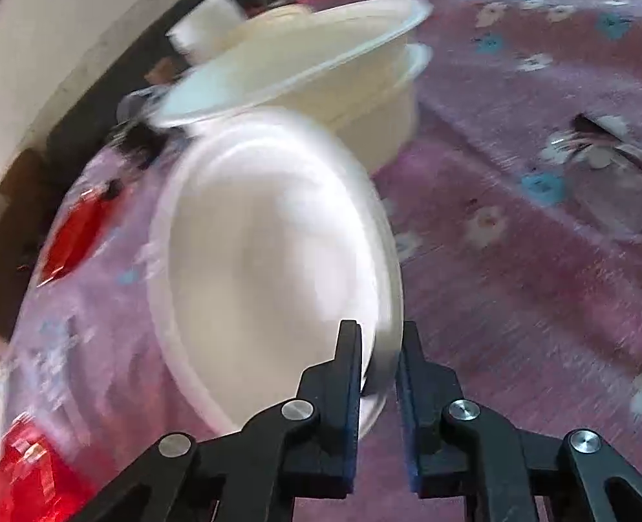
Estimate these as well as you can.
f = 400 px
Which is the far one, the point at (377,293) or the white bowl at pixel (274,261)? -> The white bowl at pixel (274,261)
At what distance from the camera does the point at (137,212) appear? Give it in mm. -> 411 mm
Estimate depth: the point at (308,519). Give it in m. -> 0.140 m
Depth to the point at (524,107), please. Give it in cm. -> 18.3 cm
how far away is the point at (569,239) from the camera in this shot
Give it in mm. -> 131 mm
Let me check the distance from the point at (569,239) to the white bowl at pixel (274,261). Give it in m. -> 0.125 m
